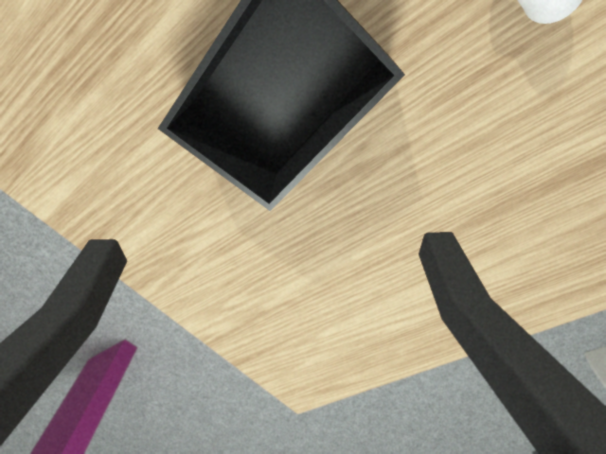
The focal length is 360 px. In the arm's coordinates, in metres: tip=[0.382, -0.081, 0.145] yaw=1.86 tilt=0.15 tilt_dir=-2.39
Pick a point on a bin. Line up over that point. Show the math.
Bin: pixel (279, 93)
Going straight down, the gripper lands at: (301, 98)
Error right in the picture: about -0.017 m
Error up in the picture: about 0.004 m
Picture right, in the arm's axes = (cos(yaw), sin(yaw)) = (cos(1.86), sin(1.86)) = (-0.285, 0.958)
Picture up, in the arm's axes = (-sin(yaw), cos(yaw)) = (-0.958, -0.285)
Move = error right * picture right + error up * picture up = -0.017 * (-0.285, 0.958) + 0.004 * (-0.958, -0.285) = (0.001, -0.017) m
Target = tip + move = (0.382, -0.081) + (0.001, -0.017) = (0.383, -0.098) m
Length of the move = sqrt(0.001^2 + (-0.017)^2) = 0.017 m
Lined up to begin with (within 0.02 m)? 0.017 < 0.02, so yes
